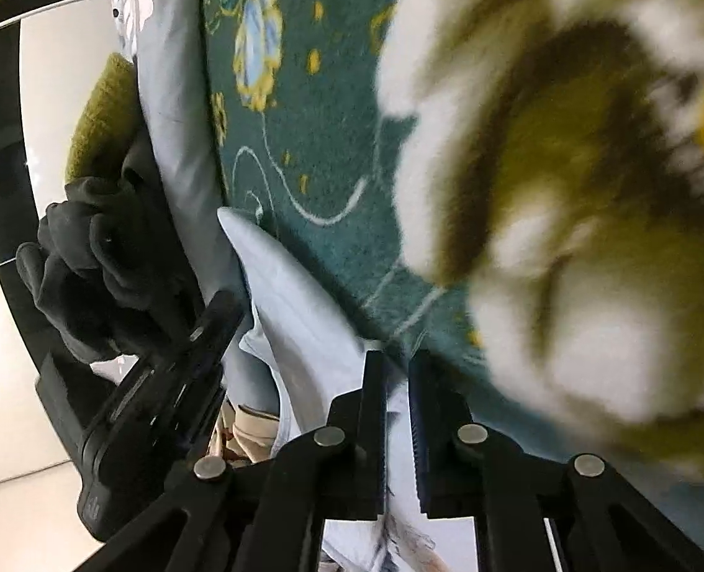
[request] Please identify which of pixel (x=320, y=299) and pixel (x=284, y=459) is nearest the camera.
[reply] From the camera's viewpoint, the closer of pixel (x=320, y=299) and pixel (x=284, y=459) is pixel (x=284, y=459).
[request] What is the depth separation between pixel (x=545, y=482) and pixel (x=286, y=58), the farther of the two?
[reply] How much farther pixel (x=286, y=58) is than pixel (x=545, y=482) from the camera: 0.084 meters.
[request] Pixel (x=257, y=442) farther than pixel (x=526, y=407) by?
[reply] Pixel (x=257, y=442) sits deeper in the scene than pixel (x=526, y=407), by 0.307 meters.
